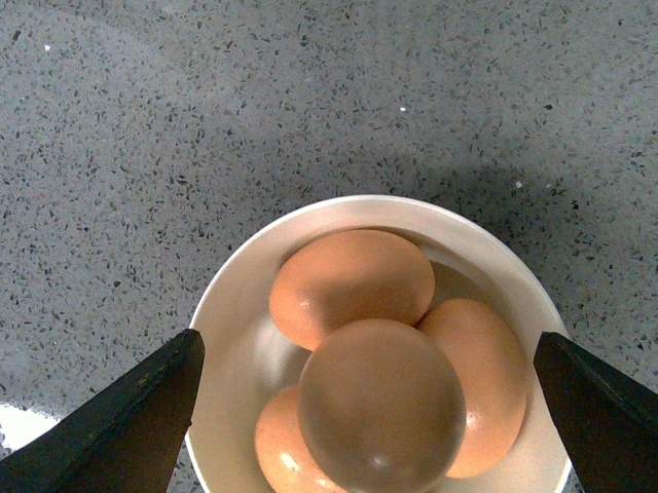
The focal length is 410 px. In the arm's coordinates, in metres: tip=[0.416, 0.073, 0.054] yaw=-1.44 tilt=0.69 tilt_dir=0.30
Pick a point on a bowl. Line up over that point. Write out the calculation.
Bowl: pixel (252, 362)
Spot straight below the gripper: (361, 343)
Error right in the picture ≈ -0.043 m
Error up in the picture ≈ -0.011 m
Picture right, in the arm's axes = (cos(yaw), sin(yaw)) = (cos(-1.44), sin(-1.44)) = (0.130, -0.991)
Picture up, in the arm's axes = (-sin(yaw), cos(yaw)) = (0.991, 0.130)
Move = error right × picture right + error up × picture up = -0.043 × (0.130, -0.991) + (-0.011) × (0.991, 0.130) = (-0.016, 0.041) m
New position = tip + move = (0.416, 0.073) + (-0.016, 0.041) = (0.400, 0.114) m
Distance to move = √((-0.016)² + 0.041²) = 0.044 m
Lined up before the move (within 0.02 m)? 0.044 ≥ 0.02, so no
